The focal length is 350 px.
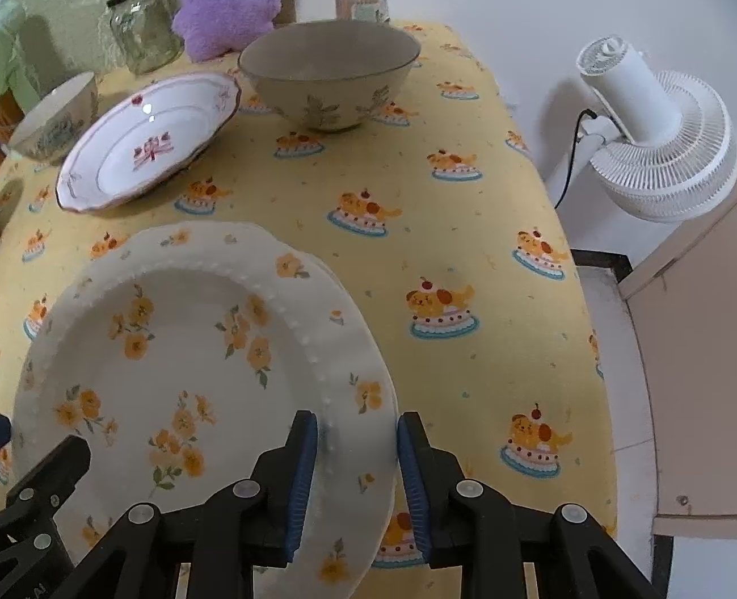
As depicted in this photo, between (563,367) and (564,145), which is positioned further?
(564,145)

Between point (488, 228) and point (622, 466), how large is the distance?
1.090 metres

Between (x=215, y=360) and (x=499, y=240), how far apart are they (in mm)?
179

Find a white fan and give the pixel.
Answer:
(658, 137)

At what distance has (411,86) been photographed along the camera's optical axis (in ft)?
0.952

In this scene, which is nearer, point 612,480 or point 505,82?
point 612,480

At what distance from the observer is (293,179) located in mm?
229

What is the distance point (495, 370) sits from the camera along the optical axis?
17.4cm

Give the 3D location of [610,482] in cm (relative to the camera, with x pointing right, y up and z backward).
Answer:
(14.2, -10.0, -14.6)

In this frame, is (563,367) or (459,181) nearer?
(563,367)

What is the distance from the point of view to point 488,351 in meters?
0.179

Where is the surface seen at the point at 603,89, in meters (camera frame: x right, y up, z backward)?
(0.312, 0.288, -0.324)

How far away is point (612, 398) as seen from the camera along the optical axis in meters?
0.895

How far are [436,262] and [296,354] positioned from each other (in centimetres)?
10.3

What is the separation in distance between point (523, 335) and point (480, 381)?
3.8 centimetres

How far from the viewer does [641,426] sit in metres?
0.850

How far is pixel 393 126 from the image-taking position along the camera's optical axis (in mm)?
259

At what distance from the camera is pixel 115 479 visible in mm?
119
